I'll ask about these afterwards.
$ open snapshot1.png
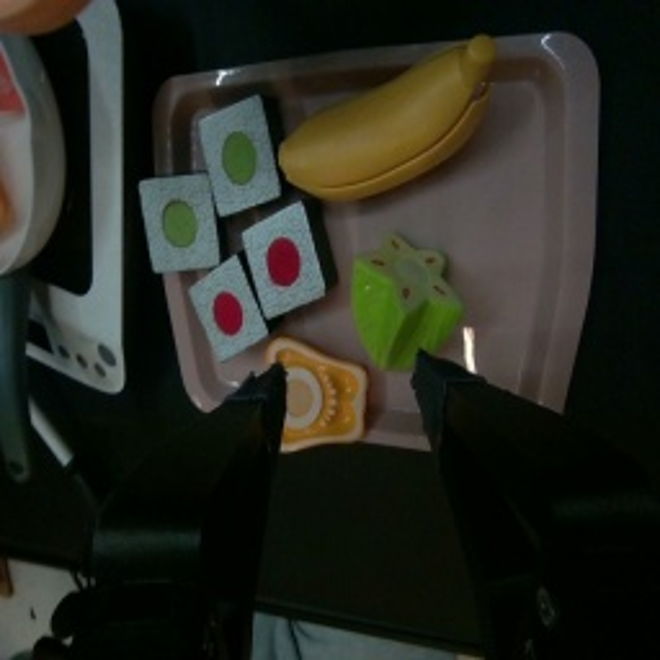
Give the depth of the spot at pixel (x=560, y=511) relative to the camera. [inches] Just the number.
2.8
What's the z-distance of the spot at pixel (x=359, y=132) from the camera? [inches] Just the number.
6.7
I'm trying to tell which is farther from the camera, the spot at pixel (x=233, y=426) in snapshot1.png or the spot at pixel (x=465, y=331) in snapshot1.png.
spot at pixel (x=465, y=331) in snapshot1.png
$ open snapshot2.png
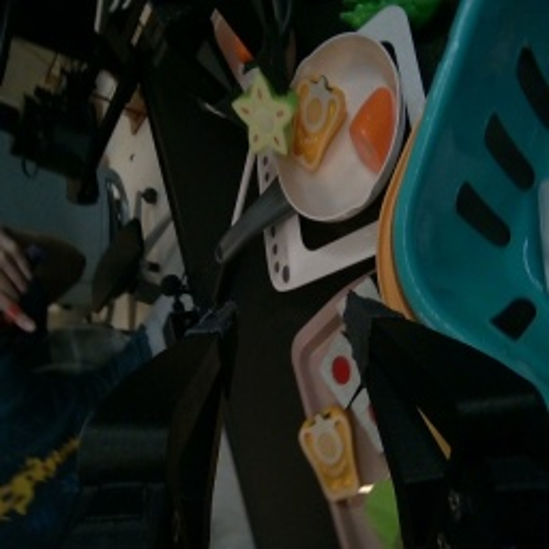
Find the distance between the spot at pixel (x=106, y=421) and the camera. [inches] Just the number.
2.9
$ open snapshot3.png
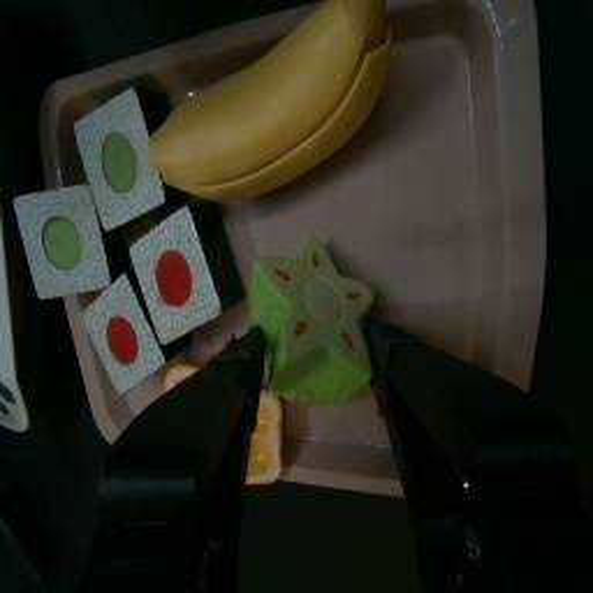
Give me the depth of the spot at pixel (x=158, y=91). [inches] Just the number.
6.1
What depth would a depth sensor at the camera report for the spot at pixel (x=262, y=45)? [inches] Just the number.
5.2
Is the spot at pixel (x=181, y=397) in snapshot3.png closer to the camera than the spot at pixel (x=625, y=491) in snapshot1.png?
No.
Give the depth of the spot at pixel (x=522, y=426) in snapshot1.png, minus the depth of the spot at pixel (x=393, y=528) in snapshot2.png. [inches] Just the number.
-7.7
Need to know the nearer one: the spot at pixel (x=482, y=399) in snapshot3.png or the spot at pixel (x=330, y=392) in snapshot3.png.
spot at pixel (x=482, y=399) in snapshot3.png
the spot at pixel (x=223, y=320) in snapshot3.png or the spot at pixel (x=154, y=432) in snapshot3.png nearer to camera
spot at pixel (x=154, y=432) in snapshot3.png
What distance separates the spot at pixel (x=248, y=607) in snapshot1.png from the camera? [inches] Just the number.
4.0
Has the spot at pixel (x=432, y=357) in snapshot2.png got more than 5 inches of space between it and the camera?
No.
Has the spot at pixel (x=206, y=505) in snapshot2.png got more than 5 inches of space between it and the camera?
No.
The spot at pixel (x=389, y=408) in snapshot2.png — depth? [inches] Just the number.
4.5
